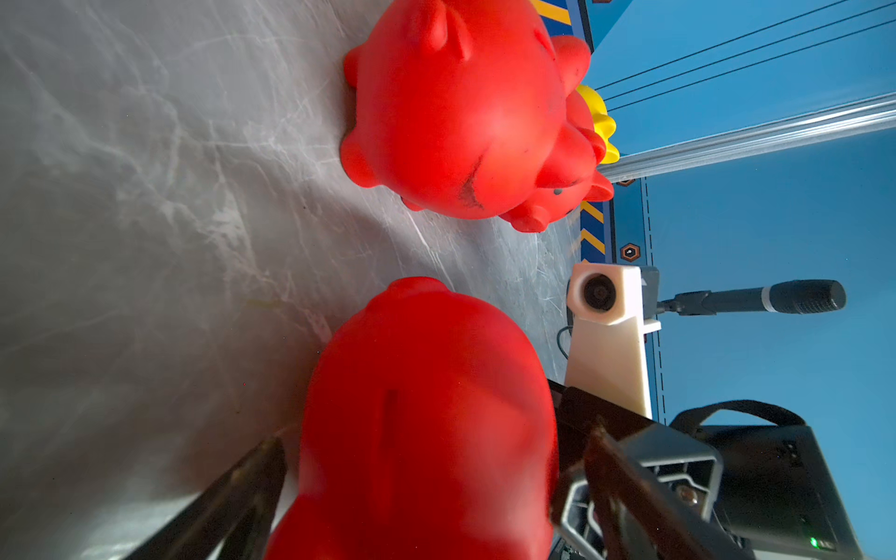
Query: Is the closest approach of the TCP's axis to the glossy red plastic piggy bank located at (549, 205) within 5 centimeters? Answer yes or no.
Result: no
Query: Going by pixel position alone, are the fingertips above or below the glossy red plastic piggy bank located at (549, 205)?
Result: Below.
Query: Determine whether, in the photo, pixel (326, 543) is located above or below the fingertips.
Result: Below.
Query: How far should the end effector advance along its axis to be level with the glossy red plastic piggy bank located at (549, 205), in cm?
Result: About 18.5 centimeters.
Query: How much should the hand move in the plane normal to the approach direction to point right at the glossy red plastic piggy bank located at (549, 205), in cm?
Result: Right 8.9 centimeters, up 2.2 centimeters.
